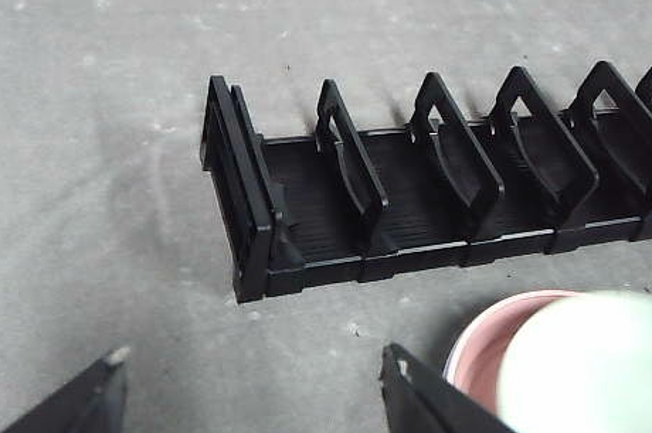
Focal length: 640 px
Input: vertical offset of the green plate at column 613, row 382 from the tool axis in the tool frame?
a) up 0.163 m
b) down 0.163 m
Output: b
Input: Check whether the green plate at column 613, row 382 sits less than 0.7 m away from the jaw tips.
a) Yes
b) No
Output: a
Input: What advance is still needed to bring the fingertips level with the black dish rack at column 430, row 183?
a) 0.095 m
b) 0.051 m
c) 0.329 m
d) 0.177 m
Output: c
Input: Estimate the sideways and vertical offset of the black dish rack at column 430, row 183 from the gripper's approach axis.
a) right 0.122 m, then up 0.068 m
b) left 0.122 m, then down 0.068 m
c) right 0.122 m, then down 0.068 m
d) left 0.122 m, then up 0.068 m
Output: c
